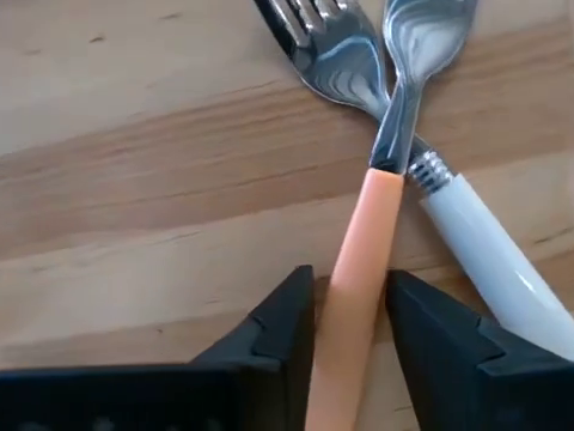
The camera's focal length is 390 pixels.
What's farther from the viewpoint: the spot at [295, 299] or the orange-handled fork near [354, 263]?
orange-handled fork near [354, 263]
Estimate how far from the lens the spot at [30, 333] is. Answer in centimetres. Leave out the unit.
12.6
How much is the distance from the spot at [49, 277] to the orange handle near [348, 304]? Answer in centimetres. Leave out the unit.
9.1
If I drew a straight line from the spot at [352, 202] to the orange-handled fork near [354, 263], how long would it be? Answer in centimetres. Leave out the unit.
1.8
